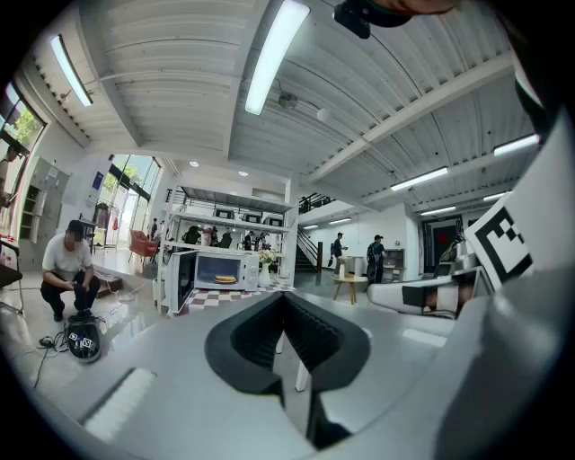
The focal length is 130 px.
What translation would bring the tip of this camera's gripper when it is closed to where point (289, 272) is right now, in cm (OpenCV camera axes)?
(4.0, 72.0, 210.8)

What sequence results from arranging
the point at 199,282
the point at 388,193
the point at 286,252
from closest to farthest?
1. the point at 199,282
2. the point at 286,252
3. the point at 388,193

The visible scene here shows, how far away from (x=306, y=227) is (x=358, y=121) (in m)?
4.702

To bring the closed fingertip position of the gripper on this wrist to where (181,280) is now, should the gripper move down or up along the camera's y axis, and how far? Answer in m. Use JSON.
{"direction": "down", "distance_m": 0.172}

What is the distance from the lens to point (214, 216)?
6.188ft

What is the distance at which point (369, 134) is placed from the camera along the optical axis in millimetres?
1602

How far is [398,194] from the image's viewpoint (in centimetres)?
321.6

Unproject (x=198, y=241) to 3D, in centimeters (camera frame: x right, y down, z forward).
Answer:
(-229.1, 36.9, 312.5)

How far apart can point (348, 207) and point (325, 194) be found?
4.396ft

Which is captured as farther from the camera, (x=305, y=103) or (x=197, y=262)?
(x=305, y=103)

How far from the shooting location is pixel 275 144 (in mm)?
2197

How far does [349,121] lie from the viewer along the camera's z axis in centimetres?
154.3

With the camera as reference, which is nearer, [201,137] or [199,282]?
[199,282]

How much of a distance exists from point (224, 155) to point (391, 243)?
203.54 inches

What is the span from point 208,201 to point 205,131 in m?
1.254

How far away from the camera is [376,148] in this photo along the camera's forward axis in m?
1.683

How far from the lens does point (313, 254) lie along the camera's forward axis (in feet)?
17.322

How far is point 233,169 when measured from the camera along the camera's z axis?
8.358 feet

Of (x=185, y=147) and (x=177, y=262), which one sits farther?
(x=185, y=147)

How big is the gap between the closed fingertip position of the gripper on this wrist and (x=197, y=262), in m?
0.868

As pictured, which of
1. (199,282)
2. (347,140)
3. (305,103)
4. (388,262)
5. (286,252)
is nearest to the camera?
(199,282)

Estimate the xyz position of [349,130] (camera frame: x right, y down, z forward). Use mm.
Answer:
(834, -1276, 1473)

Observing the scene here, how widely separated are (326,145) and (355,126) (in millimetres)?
614

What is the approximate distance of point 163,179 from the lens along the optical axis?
175.35 inches

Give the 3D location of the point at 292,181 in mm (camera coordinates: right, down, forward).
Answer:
(122, -1009, 2873)

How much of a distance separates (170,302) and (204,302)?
215 millimetres

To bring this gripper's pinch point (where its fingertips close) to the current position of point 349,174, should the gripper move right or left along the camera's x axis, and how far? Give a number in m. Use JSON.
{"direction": "right", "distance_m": 1.437}
